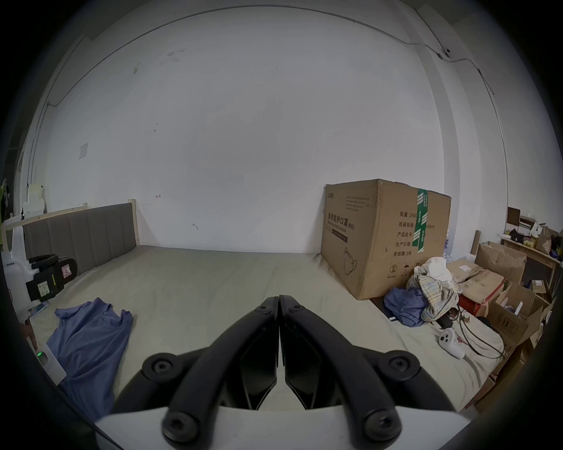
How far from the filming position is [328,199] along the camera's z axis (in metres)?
1.073

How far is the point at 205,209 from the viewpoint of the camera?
1104 millimetres

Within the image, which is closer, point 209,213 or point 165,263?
point 165,263

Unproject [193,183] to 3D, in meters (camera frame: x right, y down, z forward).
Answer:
(-0.634, -0.299, 1.062)

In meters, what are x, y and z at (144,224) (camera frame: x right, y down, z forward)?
(-1.135, -0.006, 1.075)

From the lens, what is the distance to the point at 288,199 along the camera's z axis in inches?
44.76

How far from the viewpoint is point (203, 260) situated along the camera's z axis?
95.0 centimetres

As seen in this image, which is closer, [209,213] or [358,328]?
[358,328]

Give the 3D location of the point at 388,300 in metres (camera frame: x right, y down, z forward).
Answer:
(0.441, 0.308, 0.549)

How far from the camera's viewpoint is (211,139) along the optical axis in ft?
3.323

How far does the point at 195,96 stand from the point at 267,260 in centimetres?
135.7

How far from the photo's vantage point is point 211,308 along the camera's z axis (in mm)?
523

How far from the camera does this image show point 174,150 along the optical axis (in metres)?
0.999

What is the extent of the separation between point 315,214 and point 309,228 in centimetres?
11.0

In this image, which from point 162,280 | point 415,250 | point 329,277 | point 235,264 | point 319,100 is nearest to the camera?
point 415,250

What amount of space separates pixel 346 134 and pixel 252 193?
82.1cm

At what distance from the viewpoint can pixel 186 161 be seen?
3.368ft

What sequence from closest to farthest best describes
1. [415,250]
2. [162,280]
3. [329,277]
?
[415,250]
[162,280]
[329,277]

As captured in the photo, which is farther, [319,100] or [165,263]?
[319,100]

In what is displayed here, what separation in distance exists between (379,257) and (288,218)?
69.4cm

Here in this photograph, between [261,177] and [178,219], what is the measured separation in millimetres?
697

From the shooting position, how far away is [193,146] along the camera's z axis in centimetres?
101.0

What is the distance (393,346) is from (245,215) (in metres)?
1.081
